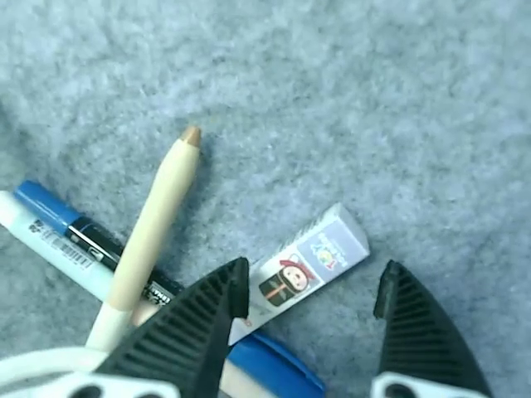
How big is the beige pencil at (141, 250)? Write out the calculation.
True size ≈ 8.5 cm
Opposite edges: (98, 349), (196, 128)
Size in pixels = sqrt((196 - 98)^2 + (349 - 128)^2) = 242 px
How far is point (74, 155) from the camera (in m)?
0.138
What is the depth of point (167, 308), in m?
0.099
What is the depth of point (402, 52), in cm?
10.7
